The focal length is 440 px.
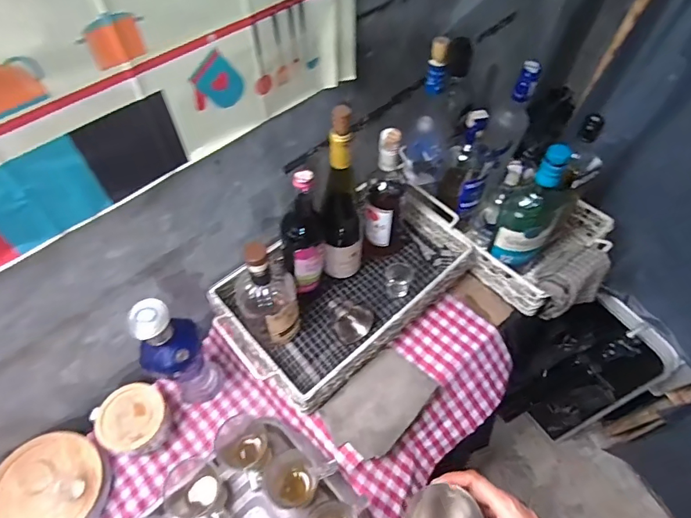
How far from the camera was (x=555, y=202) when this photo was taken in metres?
0.73

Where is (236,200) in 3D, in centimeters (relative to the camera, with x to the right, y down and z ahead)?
(-16.2, -8.7, 66.4)

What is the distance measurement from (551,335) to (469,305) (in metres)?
0.38

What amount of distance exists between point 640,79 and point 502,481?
1126 mm

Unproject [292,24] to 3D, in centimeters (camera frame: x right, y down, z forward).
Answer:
(-6.6, -28.9, 54.5)

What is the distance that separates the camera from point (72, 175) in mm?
469

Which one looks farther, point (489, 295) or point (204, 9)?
point (489, 295)

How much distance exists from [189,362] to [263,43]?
43.6 cm

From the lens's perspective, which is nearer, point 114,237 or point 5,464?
point 114,237

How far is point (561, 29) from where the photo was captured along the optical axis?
1.13 metres

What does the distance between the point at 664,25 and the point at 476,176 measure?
0.37 m

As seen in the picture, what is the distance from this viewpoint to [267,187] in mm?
697

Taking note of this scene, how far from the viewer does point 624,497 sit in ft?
4.14

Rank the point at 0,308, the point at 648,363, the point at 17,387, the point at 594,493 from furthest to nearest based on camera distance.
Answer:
the point at 594,493 > the point at 648,363 > the point at 17,387 > the point at 0,308

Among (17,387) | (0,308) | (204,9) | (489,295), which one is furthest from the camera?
(489,295)

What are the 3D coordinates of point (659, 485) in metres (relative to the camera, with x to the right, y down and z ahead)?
(0.851, 0.613, 1.200)

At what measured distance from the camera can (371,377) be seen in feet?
2.38

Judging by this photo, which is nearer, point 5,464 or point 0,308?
point 0,308

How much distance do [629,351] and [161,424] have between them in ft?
2.87

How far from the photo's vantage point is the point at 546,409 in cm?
117.6

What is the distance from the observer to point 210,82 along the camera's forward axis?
515 millimetres

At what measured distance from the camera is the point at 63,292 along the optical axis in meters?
0.56

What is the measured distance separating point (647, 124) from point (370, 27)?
20.89 inches
